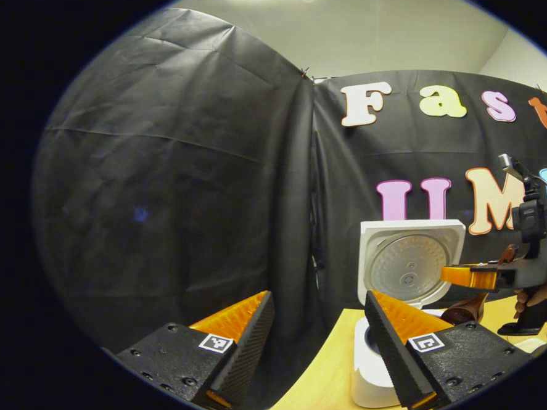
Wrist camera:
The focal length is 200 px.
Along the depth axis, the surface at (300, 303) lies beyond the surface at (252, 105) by 4.9 in.
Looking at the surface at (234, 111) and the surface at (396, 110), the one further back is the surface at (396, 110).
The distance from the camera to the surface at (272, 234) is 25.9 in.
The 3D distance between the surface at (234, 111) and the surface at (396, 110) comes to 27.6 in.
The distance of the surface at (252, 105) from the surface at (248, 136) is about 5.2 in.
